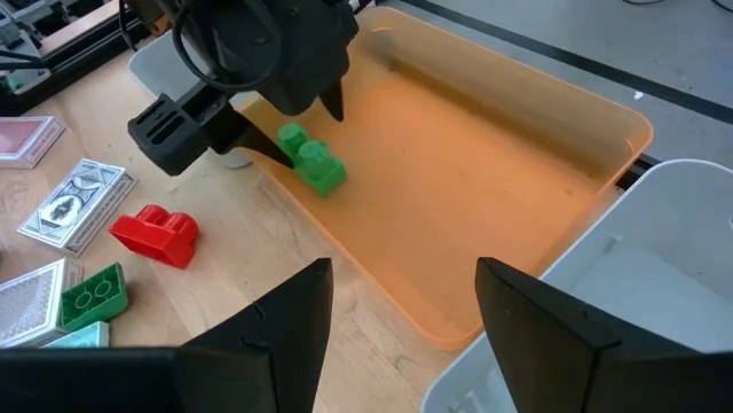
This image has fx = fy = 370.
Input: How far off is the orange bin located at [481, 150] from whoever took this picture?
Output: about 0.306 metres
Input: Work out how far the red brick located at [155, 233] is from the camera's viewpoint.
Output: about 0.291 metres
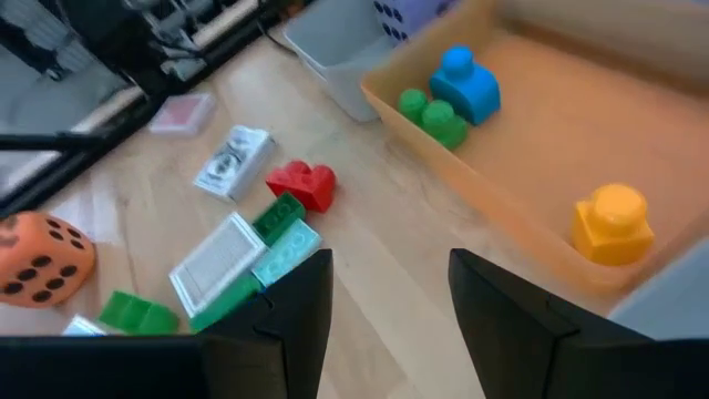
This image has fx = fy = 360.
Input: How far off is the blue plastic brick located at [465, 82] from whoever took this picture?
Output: about 0.308 metres
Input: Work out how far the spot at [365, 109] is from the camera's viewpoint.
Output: about 0.360 metres
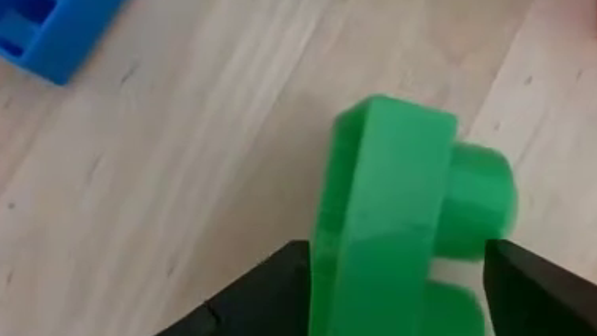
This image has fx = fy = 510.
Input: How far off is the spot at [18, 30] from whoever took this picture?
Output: about 0.110 metres
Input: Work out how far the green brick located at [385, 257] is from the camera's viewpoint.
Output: about 0.095 metres
